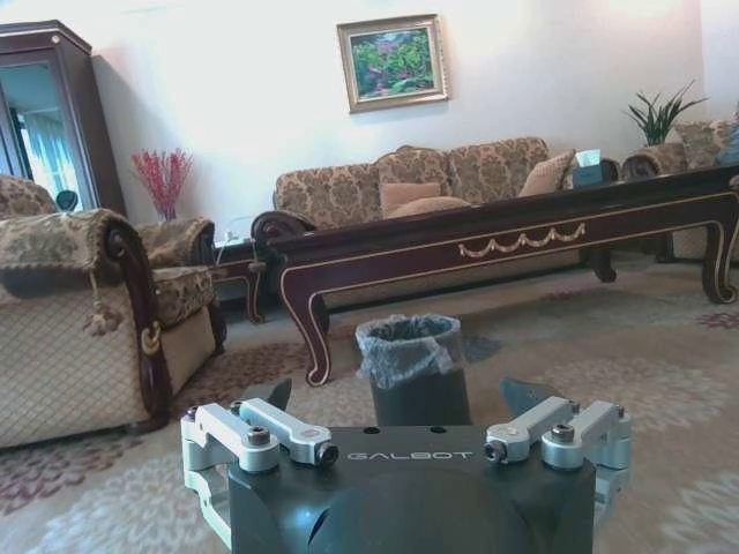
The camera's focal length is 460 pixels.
Operator: Between the surface at (512,311) and the surface at (91,192), what's the distance?
Robot: 9.2 feet.
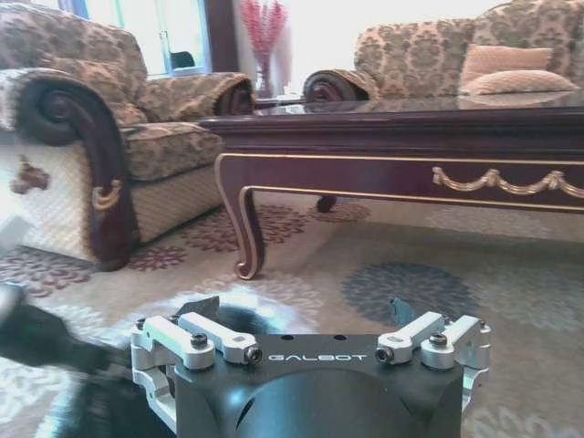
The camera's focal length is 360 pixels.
Operator: Between the surface at (199,163) and the surface at (161,14), what's the distance?
Robot: 7.2 feet.
